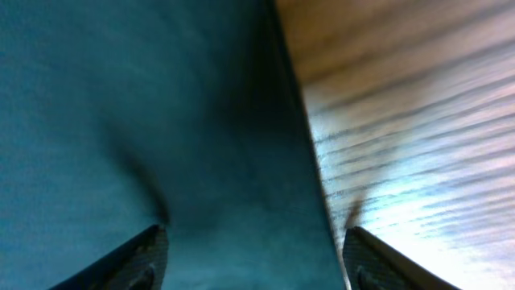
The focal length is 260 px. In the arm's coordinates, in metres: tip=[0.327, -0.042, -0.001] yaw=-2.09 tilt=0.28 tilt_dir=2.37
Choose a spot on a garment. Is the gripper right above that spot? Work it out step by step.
Garment: pixel (146, 81)
Spot straight below the gripper: (255, 230)
Offset right in the picture ≈ -0.029 m
Offset up in the picture ≈ 0.057 m
Picture right, in the arm's axes = (cos(yaw), sin(yaw)) = (cos(-2.09), sin(-2.09)) = (-0.496, -0.868)
Picture up, in the arm's axes = (-sin(yaw), cos(yaw)) = (0.868, -0.496)
Move = offset right * picture right + offset up * picture up = -0.029 * (-0.496, -0.868) + 0.057 * (0.868, -0.496) = (0.064, -0.003) m
New position = tip + move = (0.327, -0.042) + (0.064, -0.003) = (0.391, -0.045) m
Length of the move = sqrt(0.064^2 + (-0.003)^2) = 0.064 m
Lined up (within 0.02 m)? 0.064 >= 0.02, so no
